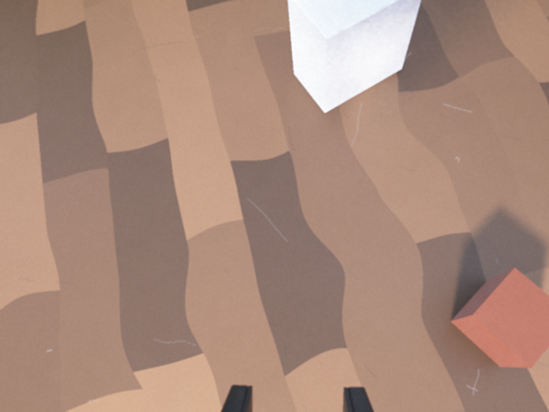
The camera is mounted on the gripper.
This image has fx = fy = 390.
Q: The cube at (512, 320) — how far ahead of the fingertips along the approach axis?
A: 10.2 cm
Q: To point the jaws dead-on at the box at (348, 44), how much should they move horizontally and vertically in the gripper's frame?
A: 3.3 cm right, 15.0 cm up
Q: Which direction and how far sideways to align the fingertips with the cube at (512, 320)?
A: 12.2 cm right
Q: Is point (42, 272) positioned to the left or right of the gripper in this frame?
A: Left
Q: how far ahead along the gripper direction is the box at (348, 44)
A: 17.0 cm
Q: can u tell if point (122, 285) is left or right of gripper
A: Left
Q: Does the robot need to move its hand up or down, as its camera sees things, to point at point (261, 209)?
A: Up
